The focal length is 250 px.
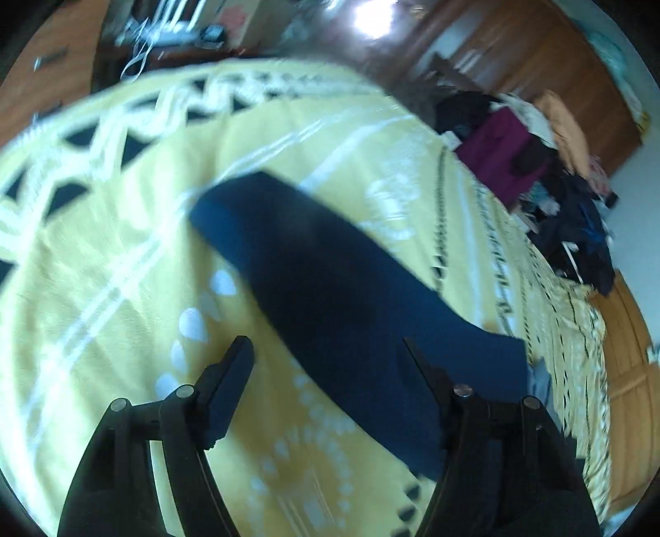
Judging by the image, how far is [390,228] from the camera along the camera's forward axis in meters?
0.28

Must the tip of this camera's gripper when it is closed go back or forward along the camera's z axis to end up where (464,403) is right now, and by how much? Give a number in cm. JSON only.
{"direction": "back", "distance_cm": 6.6}

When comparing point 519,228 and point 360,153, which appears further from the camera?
point 519,228

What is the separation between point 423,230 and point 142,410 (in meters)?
0.35

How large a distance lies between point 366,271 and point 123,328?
187mm

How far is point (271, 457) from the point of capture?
0.349ft

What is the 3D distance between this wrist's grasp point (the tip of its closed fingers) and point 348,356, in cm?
4.3

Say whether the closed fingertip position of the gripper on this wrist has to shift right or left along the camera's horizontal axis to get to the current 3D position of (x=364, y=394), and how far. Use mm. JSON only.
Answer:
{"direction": "right", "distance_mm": 24}

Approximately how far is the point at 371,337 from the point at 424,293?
9.5cm

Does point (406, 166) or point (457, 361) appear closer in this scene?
point (457, 361)

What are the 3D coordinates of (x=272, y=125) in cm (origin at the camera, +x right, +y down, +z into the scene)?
(-7.1, -18.6, 26.6)

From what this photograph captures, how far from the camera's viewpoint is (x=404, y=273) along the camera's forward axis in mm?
245

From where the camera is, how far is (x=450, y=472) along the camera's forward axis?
0.04m

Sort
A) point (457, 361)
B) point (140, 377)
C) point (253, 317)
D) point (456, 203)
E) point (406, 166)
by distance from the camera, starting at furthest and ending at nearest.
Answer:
point (456, 203) → point (406, 166) → point (457, 361) → point (253, 317) → point (140, 377)

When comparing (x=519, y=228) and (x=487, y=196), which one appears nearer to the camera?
(x=487, y=196)

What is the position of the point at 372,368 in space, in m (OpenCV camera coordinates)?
(0.030, 0.065, 0.171)

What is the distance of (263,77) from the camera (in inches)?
12.77

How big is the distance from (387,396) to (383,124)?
1.904 feet

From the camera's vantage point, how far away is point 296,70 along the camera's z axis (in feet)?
1.45

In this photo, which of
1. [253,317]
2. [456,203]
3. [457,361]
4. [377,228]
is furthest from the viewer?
[456,203]

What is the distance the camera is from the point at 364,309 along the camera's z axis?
0.635 feet

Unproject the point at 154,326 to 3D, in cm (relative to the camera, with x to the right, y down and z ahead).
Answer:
(-9.4, 2.7, 11.0)

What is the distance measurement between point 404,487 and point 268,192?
26.3 centimetres

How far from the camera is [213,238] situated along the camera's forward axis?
15.5cm

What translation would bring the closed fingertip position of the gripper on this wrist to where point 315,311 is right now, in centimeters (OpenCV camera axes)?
(-1.0, -1.1, 4.0)

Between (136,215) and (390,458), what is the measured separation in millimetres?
243

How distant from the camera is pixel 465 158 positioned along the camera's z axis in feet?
3.63
